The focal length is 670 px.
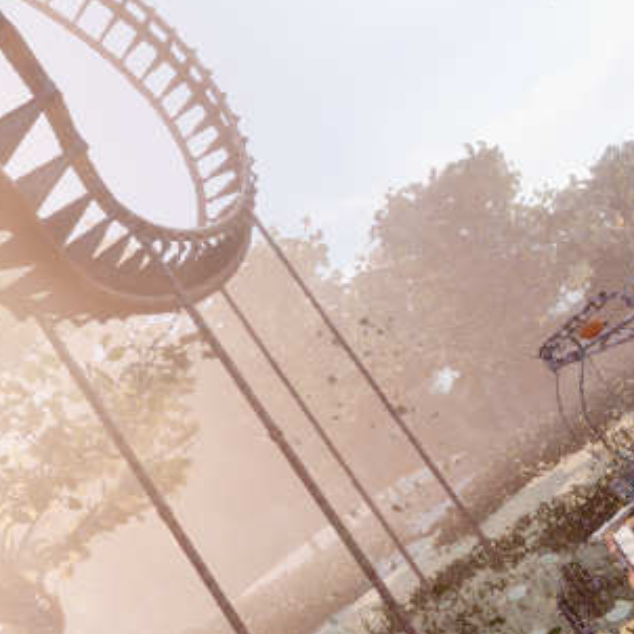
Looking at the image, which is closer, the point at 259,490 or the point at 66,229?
the point at 66,229

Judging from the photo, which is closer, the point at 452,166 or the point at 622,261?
the point at 622,261

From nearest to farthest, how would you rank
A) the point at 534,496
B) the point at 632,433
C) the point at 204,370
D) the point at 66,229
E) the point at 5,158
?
1. the point at 5,158
2. the point at 66,229
3. the point at 632,433
4. the point at 534,496
5. the point at 204,370

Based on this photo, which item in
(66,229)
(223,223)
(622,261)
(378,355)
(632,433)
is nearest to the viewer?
(66,229)

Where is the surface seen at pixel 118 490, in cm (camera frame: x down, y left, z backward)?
(685, 746, -2732)

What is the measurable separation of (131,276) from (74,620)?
274 ft

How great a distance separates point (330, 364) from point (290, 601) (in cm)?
3552

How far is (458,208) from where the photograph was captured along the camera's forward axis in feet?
216

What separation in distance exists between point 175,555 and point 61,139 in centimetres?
5992

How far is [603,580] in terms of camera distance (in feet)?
38.4

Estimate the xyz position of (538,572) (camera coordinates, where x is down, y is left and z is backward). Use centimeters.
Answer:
(557, -485, -1372)

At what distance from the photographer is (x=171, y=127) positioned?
23172 millimetres

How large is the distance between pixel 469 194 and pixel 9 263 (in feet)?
201

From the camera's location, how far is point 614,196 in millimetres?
68825

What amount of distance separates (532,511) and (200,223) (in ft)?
47.4

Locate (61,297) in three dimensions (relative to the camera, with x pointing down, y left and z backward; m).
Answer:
(-0.25, 3.74, -10.97)

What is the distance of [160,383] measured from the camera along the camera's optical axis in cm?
2546

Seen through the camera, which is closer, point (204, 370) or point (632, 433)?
point (632, 433)

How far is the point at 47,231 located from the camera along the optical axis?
8.63m

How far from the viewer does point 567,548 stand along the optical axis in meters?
13.0

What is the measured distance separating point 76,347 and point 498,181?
44.2 metres

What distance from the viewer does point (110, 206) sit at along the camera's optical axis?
1032 centimetres

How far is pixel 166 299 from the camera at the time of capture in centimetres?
1355
